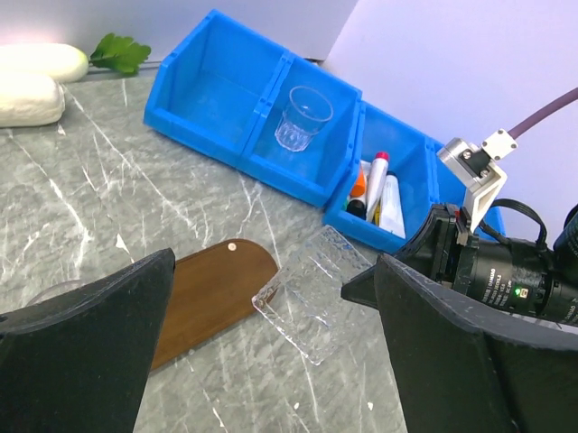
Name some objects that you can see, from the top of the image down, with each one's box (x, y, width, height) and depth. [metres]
- blue plastic bin: [144, 11, 143, 156]; 0.654 m
- green leaf: [90, 33, 61, 41]; 0.554 m
- white vegetable: [0, 43, 89, 40]; 0.519 m
- blue plastic bin: [238, 55, 123, 152]; 0.645 m
- white vegetable: [0, 70, 65, 57]; 0.435 m
- clear plastic cup: [275, 86, 58, 66]; 0.643 m
- blue plastic bin: [323, 103, 115, 150]; 0.681 m
- white bottle with red cap: [366, 152, 23, 70]; 0.661 m
- white tube: [360, 160, 11, 23]; 0.699 m
- orange bottle: [350, 167, 17, 31]; 0.604 m
- white tube: [379, 174, 27, 65]; 0.595 m
- white tube: [346, 194, 20, 25]; 0.607 m
- clear plastic container: [253, 226, 118, 139]; 0.505 m
- brown wooden cutting board: [152, 239, 125, 131]; 0.434 m

